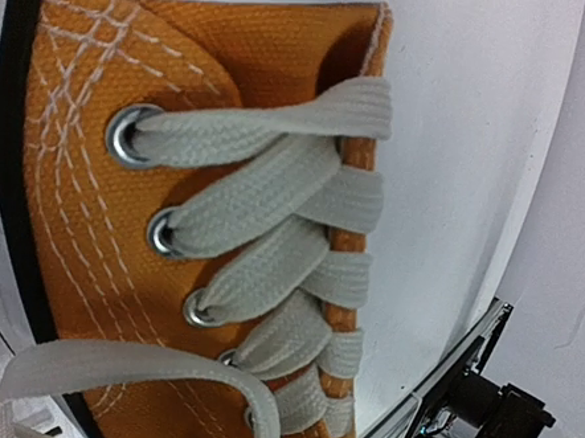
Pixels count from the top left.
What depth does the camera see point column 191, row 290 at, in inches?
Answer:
2.9 in
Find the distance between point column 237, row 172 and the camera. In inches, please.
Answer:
2.5 in
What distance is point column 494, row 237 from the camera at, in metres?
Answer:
0.452 m
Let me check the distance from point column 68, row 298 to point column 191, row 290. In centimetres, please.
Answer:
2.1 cm
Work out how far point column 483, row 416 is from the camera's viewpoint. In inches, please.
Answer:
19.2 in
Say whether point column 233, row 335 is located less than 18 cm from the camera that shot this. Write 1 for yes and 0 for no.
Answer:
1
